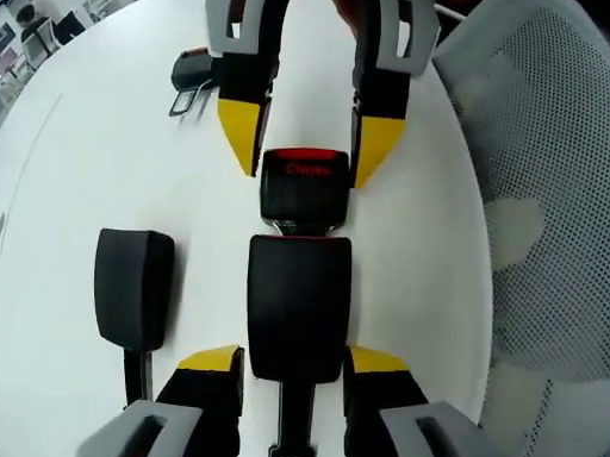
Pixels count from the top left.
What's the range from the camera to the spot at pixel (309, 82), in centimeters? 18.4 cm
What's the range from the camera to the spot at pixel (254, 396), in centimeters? 12.3 cm
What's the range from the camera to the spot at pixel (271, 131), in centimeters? 17.1 cm
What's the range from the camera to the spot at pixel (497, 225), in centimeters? 14.8 cm
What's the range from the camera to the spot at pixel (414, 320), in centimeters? 13.5 cm
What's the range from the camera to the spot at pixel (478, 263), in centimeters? 14.3 cm
